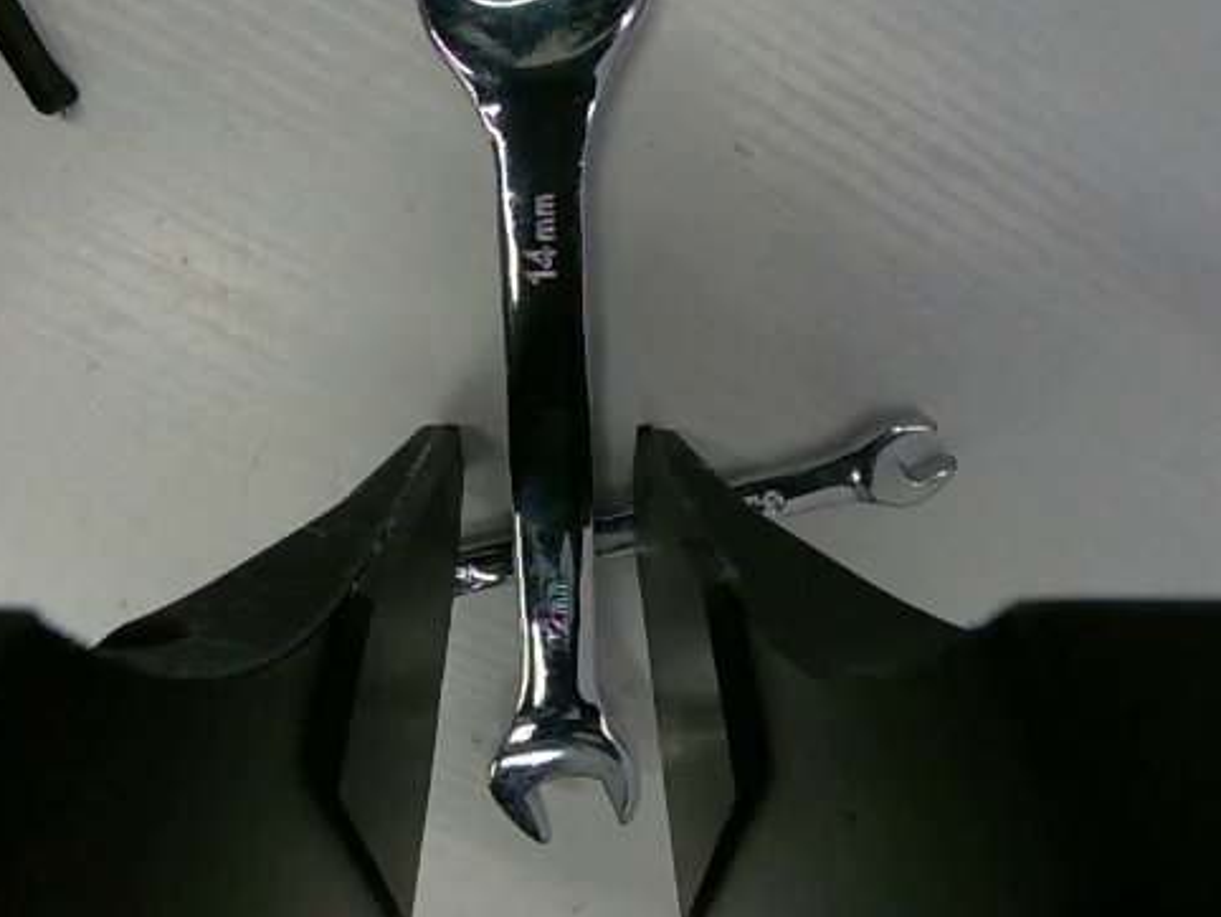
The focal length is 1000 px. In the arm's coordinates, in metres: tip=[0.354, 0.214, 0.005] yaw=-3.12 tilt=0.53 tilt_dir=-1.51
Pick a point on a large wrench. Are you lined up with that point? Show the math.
Large wrench: pixel (533, 59)
Where the gripper would land: (543, 449)
Error right in the picture ≈ -0.001 m
Error up in the picture ≈ 0.057 m
Picture right, in the arm's axes = (cos(yaw), sin(yaw)) = (cos(-3.12), sin(-3.12)) = (-1.000, -0.022)
Picture up, in the arm's axes = (-sin(yaw), cos(yaw)) = (0.022, -1.000)
Move = error right × picture right + error up × picture up = -0.001 × (-1.000, -0.022) + 0.057 × (0.022, -1.000) = (0.002, -0.057) m
Goal = tip + move = (0.354, 0.214) + (0.002, -0.057) = (0.356, 0.157) m
Length of the move = √(0.002² + (-0.057)²) = 0.057 m
Lined up (within 0.02 m)? 0.057 ≥ 0.02, so no
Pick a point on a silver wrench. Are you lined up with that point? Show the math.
Silver wrench: pixel (898, 467)
Where the gripper would land: (543, 449)
Error right in the picture ≈ 0.052 m
Error up in the picture ≈ -0.002 m
Picture right, in the arm's axes = (cos(yaw), sin(yaw)) = (cos(-3.12), sin(-3.12)) = (-1.000, -0.022)
Picture up, in the arm's axes = (-sin(yaw), cos(yaw)) = (0.022, -1.000)
Move = error right × picture right + error up × picture up = 0.052 × (-1.000, -0.022) + (-0.002) × (0.022, -1.000) = (-0.052, 0.001) m
Goal = tip + move = (0.354, 0.214) + (-0.052, 0.001) = (0.302, 0.215) m
Length of the move = √((-0.052)² + 0.001²) = 0.052 m
Lined up (within 0.02 m)? 0.052 ≥ 0.02, so no
